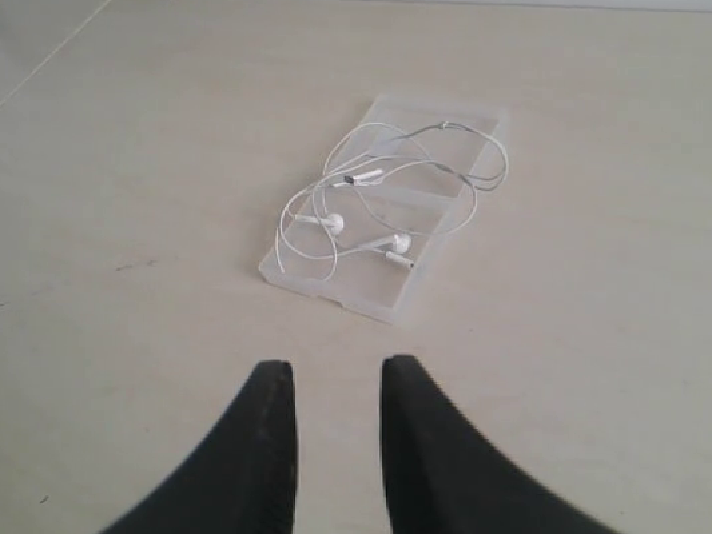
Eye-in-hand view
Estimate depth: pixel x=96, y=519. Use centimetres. Somewhere near 40.3cm.
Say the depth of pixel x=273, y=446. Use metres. It's about 0.090m away.
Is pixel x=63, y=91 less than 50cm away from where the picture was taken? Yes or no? No
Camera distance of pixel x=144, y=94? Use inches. I'd estimate 26.5in.
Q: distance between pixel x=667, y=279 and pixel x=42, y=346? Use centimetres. About 43.5cm, straight-line.
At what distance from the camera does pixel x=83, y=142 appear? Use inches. Depth: 25.7in.
